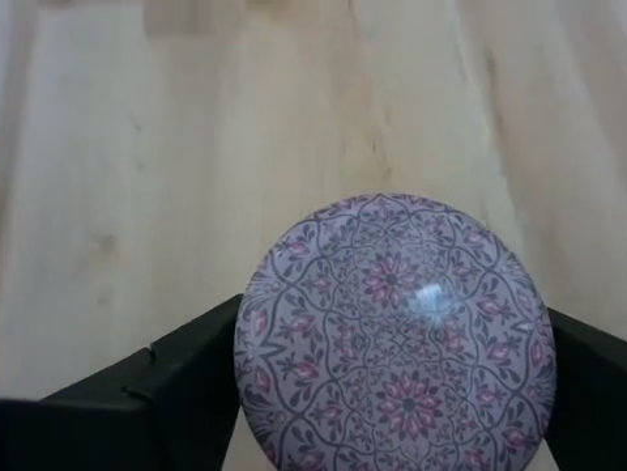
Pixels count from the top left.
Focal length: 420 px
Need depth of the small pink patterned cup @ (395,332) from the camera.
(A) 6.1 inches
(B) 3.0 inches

B

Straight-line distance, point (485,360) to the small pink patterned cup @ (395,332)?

0.7 inches

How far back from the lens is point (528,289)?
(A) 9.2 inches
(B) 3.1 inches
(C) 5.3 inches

B

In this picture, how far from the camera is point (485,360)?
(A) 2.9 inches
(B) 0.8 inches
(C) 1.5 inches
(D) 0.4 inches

A

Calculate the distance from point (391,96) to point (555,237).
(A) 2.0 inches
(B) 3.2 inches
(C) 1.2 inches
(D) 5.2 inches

B

